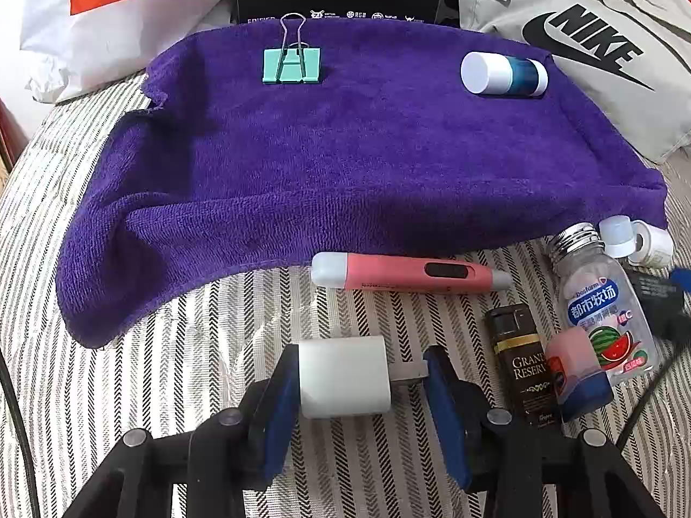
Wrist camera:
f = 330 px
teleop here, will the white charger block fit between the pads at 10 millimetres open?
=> No.
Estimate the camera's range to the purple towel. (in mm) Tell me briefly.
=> Estimated at 164 millimetres.
